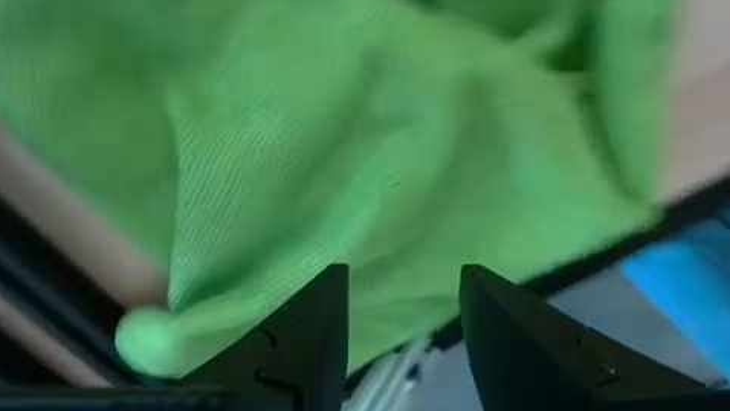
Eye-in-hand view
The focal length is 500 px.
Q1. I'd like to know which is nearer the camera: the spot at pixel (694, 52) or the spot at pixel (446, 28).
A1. The spot at pixel (446, 28).

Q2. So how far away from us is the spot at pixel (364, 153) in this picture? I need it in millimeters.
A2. Roughly 165 millimeters.

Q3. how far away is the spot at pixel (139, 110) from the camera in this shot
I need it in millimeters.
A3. Roughly 175 millimeters.

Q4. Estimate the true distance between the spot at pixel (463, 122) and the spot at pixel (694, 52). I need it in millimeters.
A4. Roughly 110 millimeters.

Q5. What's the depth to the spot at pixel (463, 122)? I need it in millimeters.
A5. Roughly 158 millimeters.

